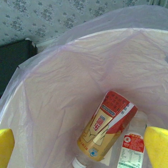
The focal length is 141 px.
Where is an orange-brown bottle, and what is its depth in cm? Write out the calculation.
Location: (106, 126)
Opposite edges: (87, 124), (114, 142)
Size in the image = sqrt((114 - 87)^2 + (142 - 124)^2) = 32 px
Real size: about 6.6 cm
Distance from the camera = focal length * real size / size in the image = 141 * 6.6 / 32 = 29.1 cm
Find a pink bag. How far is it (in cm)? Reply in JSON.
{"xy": [52, 85], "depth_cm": 19.9}
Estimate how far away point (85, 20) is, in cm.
52.2
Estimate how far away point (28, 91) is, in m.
0.17
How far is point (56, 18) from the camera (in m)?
0.49
